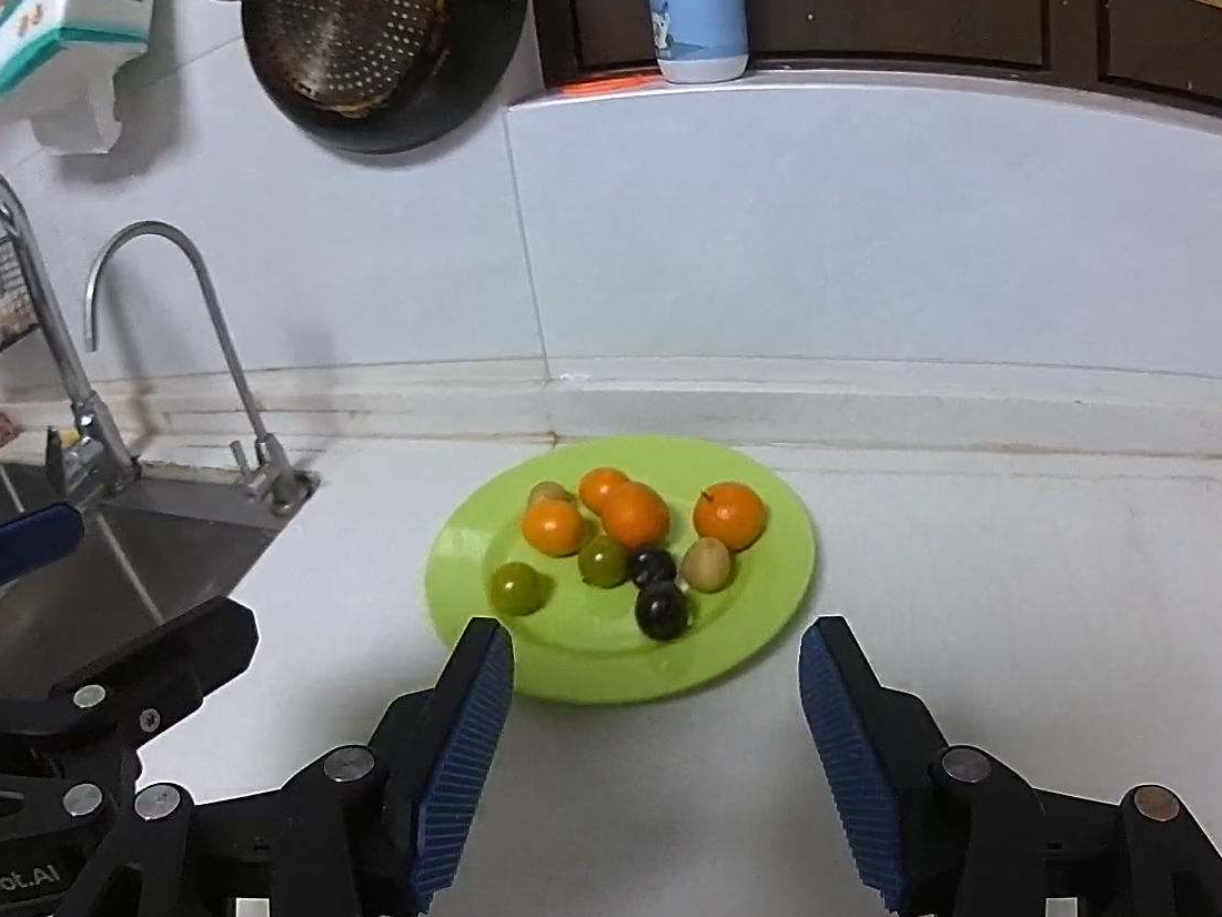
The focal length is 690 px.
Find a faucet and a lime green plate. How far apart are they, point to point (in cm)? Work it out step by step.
Faucet: at (272, 483), depth: about 48.4 cm
Lime green plate: at (581, 648), depth: about 33.6 cm
Offset across the image: about 27.6 cm
Depth offset = 48.4 - 33.6 = 14.8 cm
Distance = sqrt(offset across the image^2 + depth offset^2) = sqrt(27.6^2 + 14.8^2) = 31.3 cm
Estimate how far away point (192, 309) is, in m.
0.540
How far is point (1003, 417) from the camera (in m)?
0.435
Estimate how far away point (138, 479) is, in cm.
57.0
